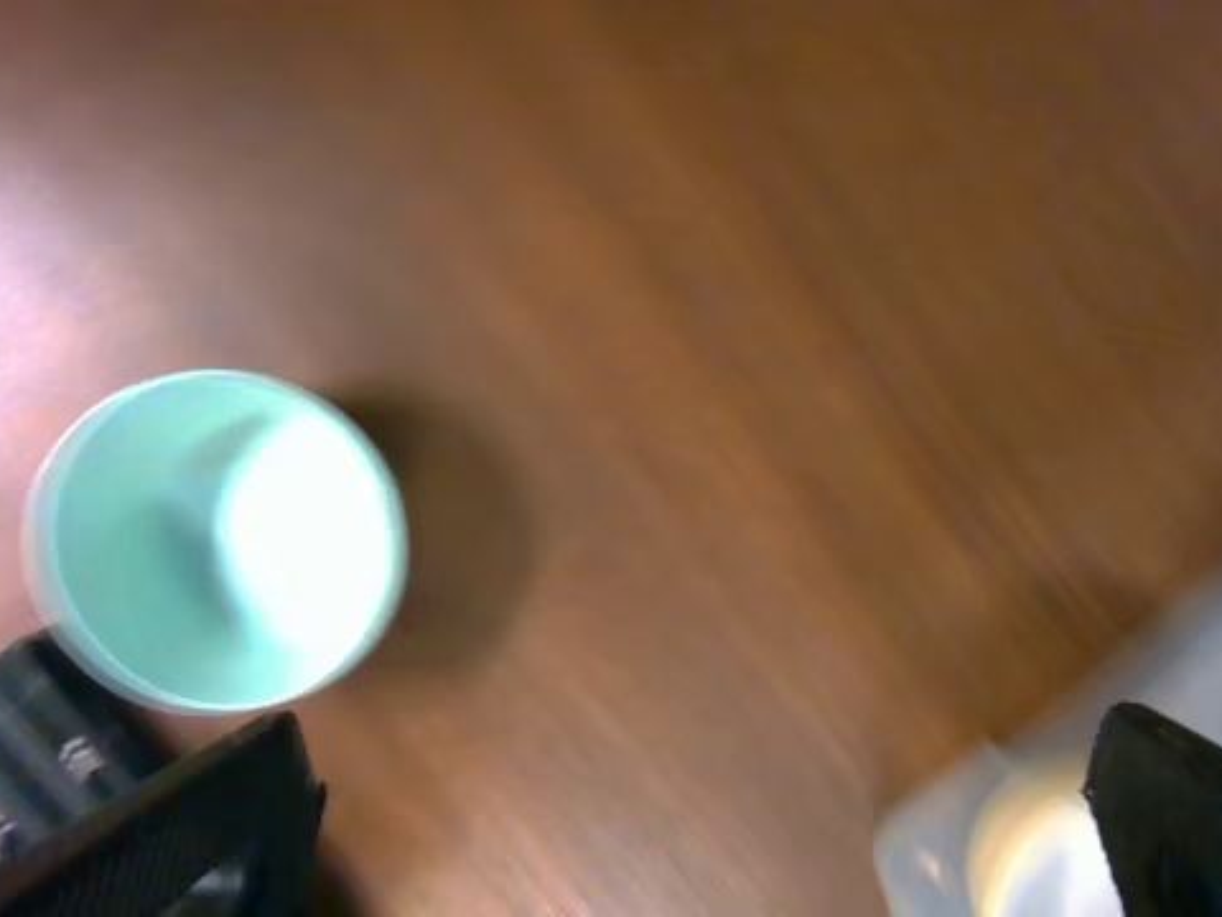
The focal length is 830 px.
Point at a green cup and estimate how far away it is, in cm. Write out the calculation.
Location: (215, 513)
Edge pixels: (215, 370), (215, 711)
Span in the image = 711 - 370 = 341 px
True span ~ 12.5 cm
Depth = focal length * true span / span in the image = 830 * 12.5 / 341 = 30.4 cm
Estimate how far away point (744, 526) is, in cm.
34.5
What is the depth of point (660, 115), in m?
0.33
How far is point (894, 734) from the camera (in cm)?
35.8
